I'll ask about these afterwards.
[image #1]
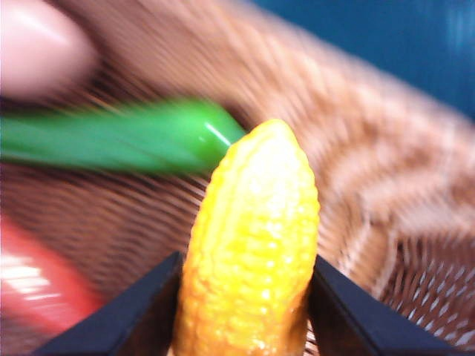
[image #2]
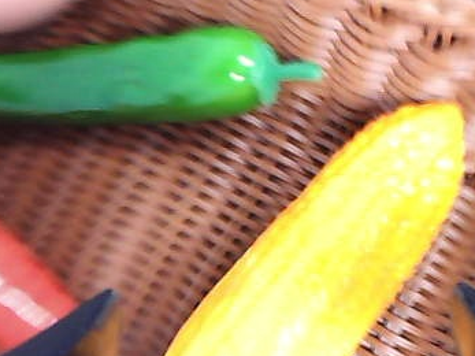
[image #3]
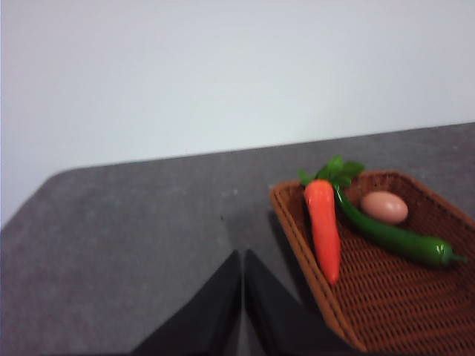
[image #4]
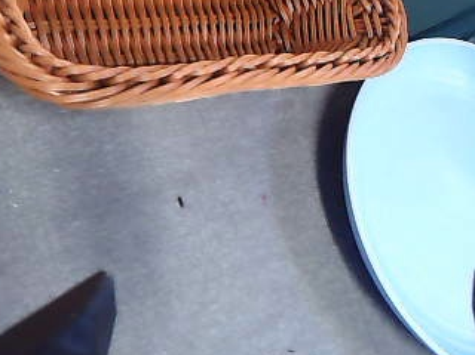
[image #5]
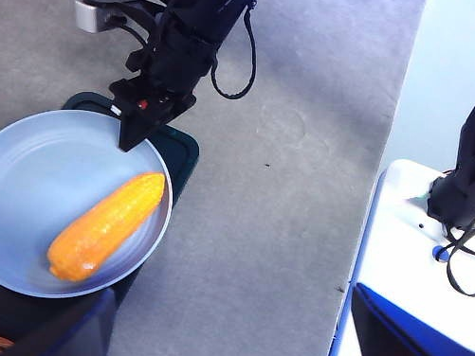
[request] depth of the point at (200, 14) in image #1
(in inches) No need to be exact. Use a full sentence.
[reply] The range from the camera to the point at (200, 14) in image #1 is 5 inches.
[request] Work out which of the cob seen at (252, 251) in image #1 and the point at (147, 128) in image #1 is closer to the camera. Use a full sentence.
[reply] Comparing the cob seen at (252, 251) in image #1 with the point at (147, 128) in image #1, the nearer to the camera is the cob seen at (252, 251) in image #1.
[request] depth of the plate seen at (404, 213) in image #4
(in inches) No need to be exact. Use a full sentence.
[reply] The distance between the camera and the plate seen at (404, 213) in image #4 comes out to 14 inches.
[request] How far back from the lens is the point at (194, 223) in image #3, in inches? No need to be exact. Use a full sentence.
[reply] The depth of the point at (194, 223) in image #3 is 20 inches.
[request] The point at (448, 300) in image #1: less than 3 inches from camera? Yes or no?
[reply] No
